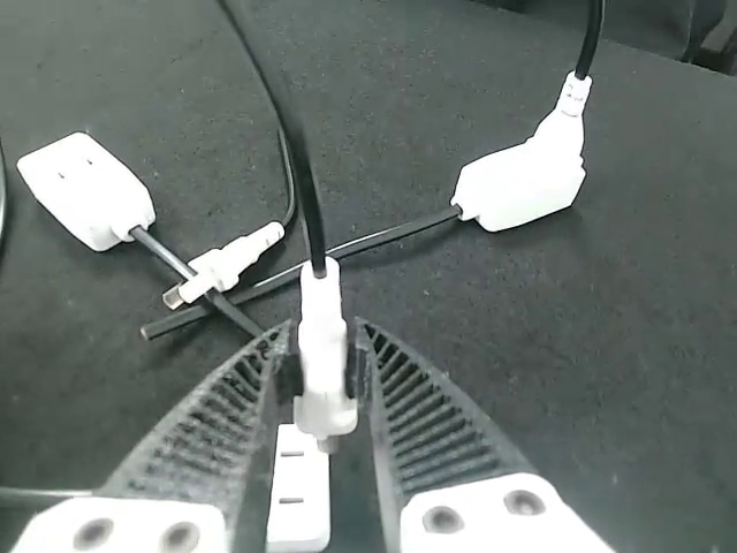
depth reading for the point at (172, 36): 30.7 cm.
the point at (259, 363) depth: 11.4 cm.
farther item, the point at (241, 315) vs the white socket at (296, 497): The point at (241, 315).
